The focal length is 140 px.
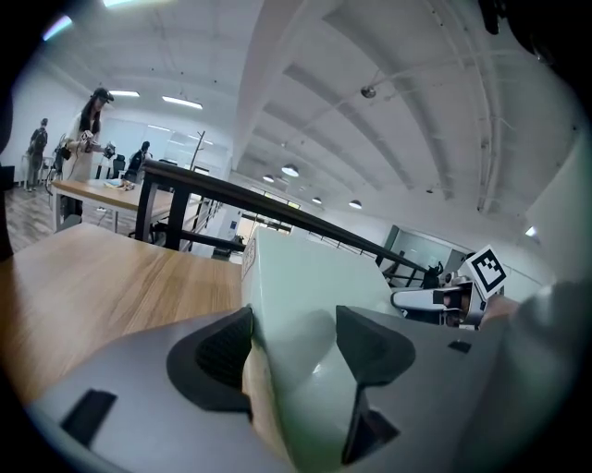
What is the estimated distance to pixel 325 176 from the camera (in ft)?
22.073

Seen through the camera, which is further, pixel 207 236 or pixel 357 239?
pixel 357 239

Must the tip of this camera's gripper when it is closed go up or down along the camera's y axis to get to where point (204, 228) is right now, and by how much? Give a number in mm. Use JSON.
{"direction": "up", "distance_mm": 268}

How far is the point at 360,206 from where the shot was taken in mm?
5264

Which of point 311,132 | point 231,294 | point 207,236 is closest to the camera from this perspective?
point 231,294

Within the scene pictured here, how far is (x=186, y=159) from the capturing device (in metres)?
3.812

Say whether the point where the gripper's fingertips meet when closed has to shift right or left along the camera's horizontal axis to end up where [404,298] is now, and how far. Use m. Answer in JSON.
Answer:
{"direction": "right", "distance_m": 0.154}

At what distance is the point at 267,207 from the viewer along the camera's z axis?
1.871 ft

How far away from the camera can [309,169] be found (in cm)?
651.4

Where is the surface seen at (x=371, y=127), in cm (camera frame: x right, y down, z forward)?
(197.0, -288.5, 279.7)

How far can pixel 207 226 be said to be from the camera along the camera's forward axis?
2824mm

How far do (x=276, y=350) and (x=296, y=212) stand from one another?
0.600 m

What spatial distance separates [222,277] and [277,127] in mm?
5296

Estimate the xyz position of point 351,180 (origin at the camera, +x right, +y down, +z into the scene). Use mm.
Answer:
(2746, -2839, 6223)

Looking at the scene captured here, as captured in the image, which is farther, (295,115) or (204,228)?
(295,115)

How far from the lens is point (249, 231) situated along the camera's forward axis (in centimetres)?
854.7

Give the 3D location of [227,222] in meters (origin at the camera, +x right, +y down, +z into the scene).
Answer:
(-3.898, -0.971, 7.542)

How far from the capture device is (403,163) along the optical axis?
3508 mm

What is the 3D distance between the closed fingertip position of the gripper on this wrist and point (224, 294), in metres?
0.302

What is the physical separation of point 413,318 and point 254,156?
7903mm

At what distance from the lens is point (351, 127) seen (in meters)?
3.067

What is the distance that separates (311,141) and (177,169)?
5.126m

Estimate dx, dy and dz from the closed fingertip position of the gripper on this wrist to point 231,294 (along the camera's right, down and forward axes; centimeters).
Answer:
(-17.5, 9.3, 22.8)

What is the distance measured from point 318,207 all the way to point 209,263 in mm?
8220

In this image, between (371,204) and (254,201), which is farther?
(371,204)

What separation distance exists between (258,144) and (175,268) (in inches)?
263.28

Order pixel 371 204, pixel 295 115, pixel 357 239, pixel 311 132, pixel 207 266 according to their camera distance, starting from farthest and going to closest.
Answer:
1. pixel 371 204
2. pixel 311 132
3. pixel 295 115
4. pixel 357 239
5. pixel 207 266
